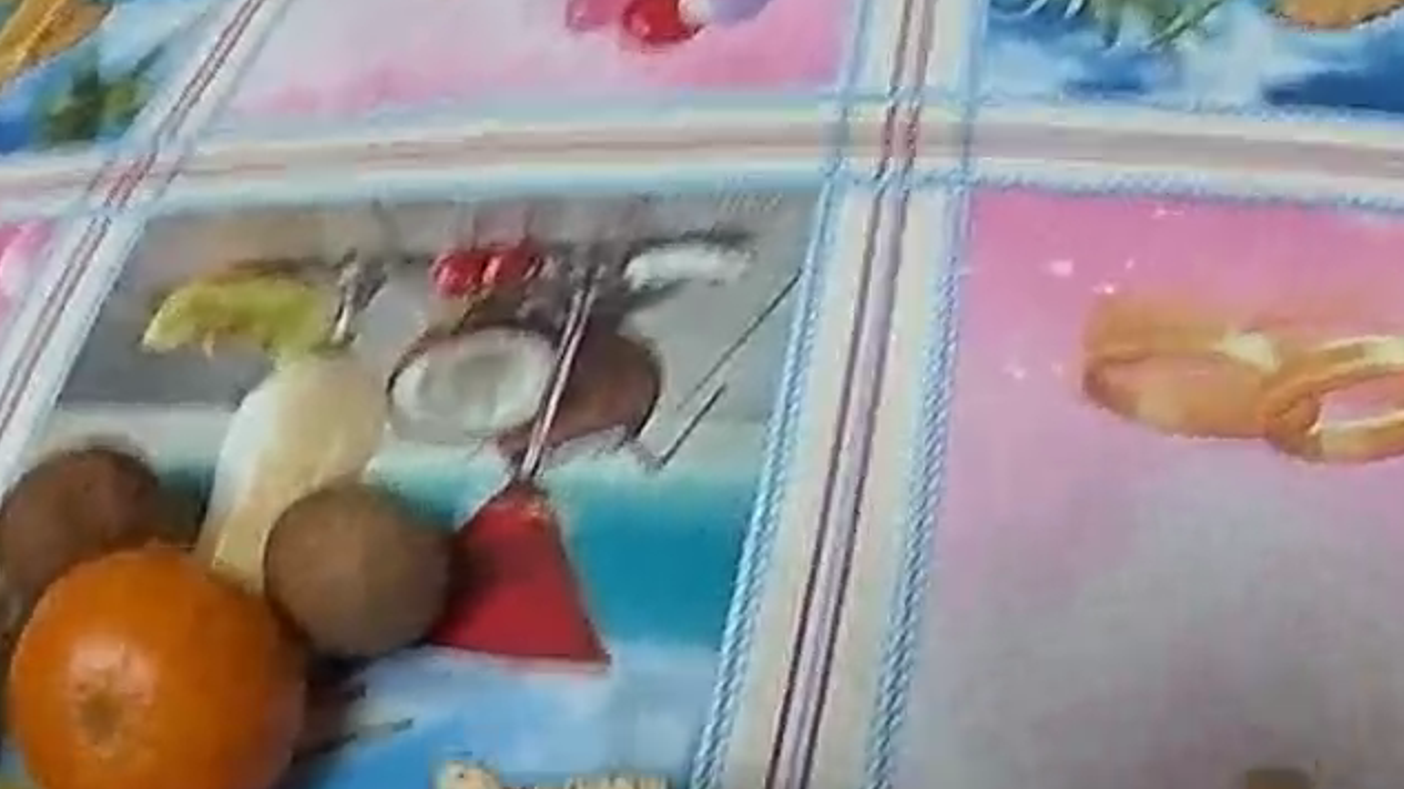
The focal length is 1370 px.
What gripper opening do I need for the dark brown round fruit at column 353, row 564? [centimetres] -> 2
